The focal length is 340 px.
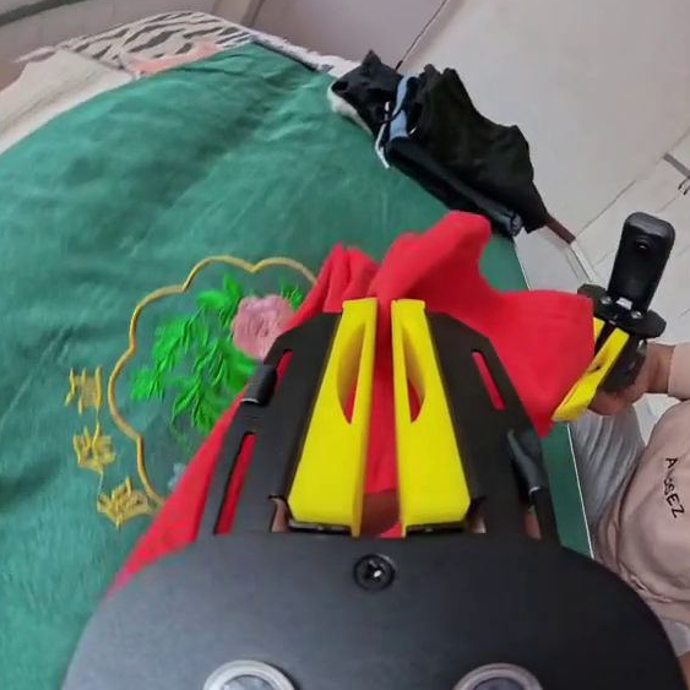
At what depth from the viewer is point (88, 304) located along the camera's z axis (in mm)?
279

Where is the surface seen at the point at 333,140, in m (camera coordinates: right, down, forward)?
(-0.032, -0.434, 0.664)

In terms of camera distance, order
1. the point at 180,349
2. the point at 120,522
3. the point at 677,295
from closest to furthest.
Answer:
the point at 120,522
the point at 180,349
the point at 677,295

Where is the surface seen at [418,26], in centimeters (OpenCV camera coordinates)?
(51.0, -250.2, 196.6)

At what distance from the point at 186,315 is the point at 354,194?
0.39m

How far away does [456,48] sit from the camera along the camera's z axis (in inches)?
81.14

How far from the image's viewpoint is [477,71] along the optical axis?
86.44 inches

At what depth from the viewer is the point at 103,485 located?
0.734 ft

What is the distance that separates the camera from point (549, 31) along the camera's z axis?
176.5 cm

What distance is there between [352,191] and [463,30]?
2.73 metres

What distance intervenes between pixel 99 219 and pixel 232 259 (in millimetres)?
163

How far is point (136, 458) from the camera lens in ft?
0.81

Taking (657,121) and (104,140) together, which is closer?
(104,140)

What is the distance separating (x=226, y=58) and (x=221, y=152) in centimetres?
43.2

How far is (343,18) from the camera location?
195.6 cm

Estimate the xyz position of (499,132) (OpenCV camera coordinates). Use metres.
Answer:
(0.451, -0.629, 0.843)

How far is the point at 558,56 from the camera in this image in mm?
1935

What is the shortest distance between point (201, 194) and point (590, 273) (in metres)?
4.26

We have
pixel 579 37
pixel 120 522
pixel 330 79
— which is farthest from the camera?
pixel 579 37

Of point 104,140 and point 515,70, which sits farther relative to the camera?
point 515,70

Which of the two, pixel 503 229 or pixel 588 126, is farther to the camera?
pixel 588 126

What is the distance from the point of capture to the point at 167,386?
28.9cm

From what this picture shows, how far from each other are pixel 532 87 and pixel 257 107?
301.3 cm
